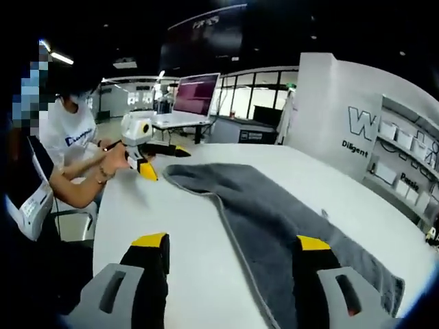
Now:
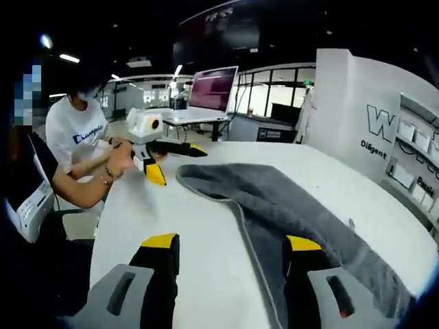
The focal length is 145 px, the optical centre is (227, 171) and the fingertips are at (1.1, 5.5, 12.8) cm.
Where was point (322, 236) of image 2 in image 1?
[296, 225]
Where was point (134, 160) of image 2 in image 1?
[128, 160]
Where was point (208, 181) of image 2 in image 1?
[193, 178]
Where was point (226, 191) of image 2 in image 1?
[208, 187]
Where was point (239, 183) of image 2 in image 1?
[219, 180]
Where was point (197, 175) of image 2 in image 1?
[182, 174]
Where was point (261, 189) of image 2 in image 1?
[240, 185]
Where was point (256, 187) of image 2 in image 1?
[235, 183]
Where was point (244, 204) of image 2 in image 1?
[224, 197]
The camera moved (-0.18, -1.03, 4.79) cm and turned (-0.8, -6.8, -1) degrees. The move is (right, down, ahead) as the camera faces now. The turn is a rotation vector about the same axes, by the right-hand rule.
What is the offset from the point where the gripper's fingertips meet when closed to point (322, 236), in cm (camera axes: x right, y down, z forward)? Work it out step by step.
In image 1: (296, 225)
Lens distortion: too large to triangulate
Depth ≈ 21.9 cm
Right of the camera ≈ 18.6 cm
Down from the camera ≈ 12.8 cm
From the fingertips = (right, down, depth) − fingertips = (18.6, 12.8, 21.9) − (1.1, 5.5, 12.8) = (17.5, 7.3, 9.1) cm
Between the fingers? no
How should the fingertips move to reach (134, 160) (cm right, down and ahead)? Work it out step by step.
In image 1: (128, 160)
Lens distortion: too large to triangulate
Depth ≈ 25.3 cm
Right of the camera ≈ -18.8 cm
Down from the camera ≈ -2.1 cm
From the fingertips = (right, down, depth) − fingertips = (-18.8, -2.1, 25.3) − (1.1, 5.5, 12.8) = (-19.9, -7.6, 12.5) cm
Between the fingers? no
